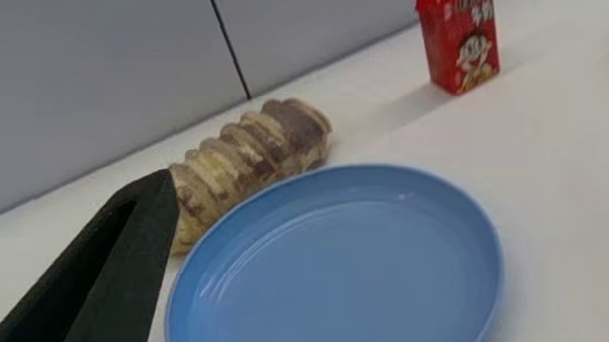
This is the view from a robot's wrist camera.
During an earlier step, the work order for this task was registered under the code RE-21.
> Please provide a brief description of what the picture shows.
A blue plate rests on a white surface beside a ridged, brown and cream bread-like object, with a small red carton behind them and a dark gripper part at the left edge.
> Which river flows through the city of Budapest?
The Danube
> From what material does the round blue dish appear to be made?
Apparently smooth plastic
> How far is the loaf at (x=254, y=162) from where the picture was taken? (Unit: inches)
The depth is 19.8 in.
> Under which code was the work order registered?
The work order was registered under the code RE-21.
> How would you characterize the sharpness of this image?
The image is somewhat soft, with fine details appearing slightly blurred.
